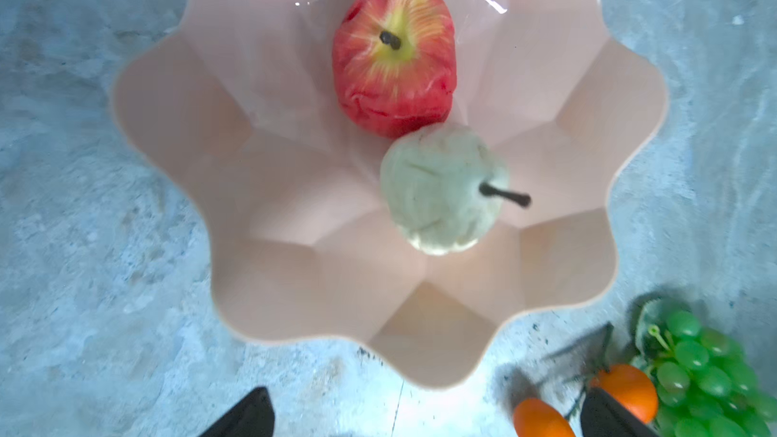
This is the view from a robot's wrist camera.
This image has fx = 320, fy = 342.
Q: Determine which is closer to the fingertips between the red apple and the peach-pink fruit bowl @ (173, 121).
A: The red apple.
Q: Determine how far the end effector tips are from the pale pear.
A: 7.5 centimetres.
